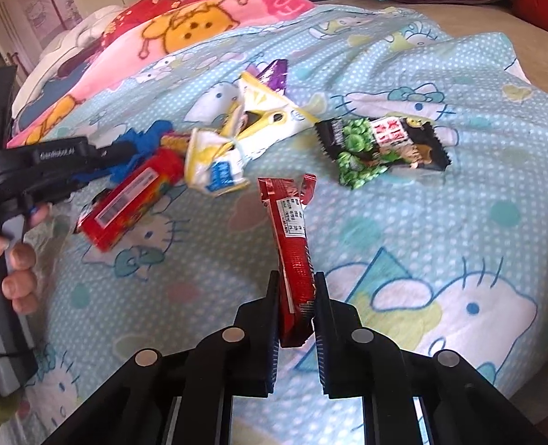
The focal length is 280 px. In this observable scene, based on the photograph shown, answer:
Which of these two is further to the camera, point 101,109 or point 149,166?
point 101,109

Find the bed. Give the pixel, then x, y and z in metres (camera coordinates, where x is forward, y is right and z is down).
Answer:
(459, 203), at (0.133, 0.104, -0.010)

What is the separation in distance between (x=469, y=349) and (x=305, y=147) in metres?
0.162

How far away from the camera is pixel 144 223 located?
191mm

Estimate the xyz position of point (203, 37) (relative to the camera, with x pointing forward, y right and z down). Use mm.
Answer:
(448, -145, -353)

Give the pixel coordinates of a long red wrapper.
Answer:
(292, 241)

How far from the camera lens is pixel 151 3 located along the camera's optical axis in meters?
0.579

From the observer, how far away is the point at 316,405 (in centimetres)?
10.1

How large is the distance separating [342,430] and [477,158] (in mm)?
174

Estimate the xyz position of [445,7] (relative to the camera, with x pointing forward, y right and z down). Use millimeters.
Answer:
(400, 371, -479)

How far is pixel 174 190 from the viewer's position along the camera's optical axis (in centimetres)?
20.7

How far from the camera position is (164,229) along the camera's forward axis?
182 millimetres

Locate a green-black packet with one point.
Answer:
[384, 151]

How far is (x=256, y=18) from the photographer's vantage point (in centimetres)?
43.8

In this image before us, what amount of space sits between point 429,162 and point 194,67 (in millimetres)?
382

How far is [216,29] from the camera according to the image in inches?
17.47

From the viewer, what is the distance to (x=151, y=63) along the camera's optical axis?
17.72 inches

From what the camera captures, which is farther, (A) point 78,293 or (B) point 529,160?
(A) point 78,293

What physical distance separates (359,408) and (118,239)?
0.598ft

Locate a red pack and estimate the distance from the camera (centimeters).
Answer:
(133, 203), 18.2 centimeters

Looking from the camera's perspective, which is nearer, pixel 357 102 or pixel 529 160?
pixel 529 160

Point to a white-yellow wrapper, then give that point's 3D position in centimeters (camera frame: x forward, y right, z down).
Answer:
(249, 125), at (18.7, -1.8, -6.7)
